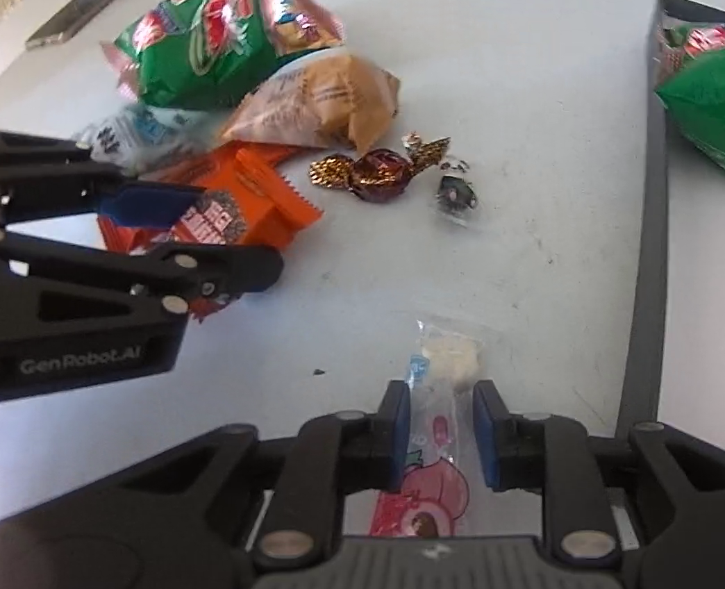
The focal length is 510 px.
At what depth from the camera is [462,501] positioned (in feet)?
0.433

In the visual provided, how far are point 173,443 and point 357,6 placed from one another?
0.319 m

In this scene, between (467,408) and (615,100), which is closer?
(467,408)

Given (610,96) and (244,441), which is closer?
(244,441)

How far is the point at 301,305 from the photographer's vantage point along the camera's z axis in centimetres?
20.4

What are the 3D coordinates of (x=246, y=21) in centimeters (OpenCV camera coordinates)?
(-6.7, -14.5, 24.6)

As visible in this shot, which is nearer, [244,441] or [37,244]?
[244,441]

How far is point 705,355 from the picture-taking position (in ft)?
0.531

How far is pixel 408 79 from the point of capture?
0.914ft

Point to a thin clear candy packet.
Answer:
(445, 358)

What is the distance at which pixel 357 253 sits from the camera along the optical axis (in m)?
0.214

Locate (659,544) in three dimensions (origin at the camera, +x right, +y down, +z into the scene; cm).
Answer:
(3.5, 3.1, 5.0)

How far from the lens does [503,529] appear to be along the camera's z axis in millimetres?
137

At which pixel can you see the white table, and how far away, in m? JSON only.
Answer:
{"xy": [501, 52], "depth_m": 0.285}

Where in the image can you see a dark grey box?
[650,260]

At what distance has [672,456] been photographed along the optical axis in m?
0.069

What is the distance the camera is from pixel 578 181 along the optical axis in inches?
8.64

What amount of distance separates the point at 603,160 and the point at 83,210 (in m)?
0.233

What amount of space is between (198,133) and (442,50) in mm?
156

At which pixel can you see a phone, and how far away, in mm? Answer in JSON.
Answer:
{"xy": [91, 7], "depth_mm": 428}

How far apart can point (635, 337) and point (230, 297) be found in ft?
0.487
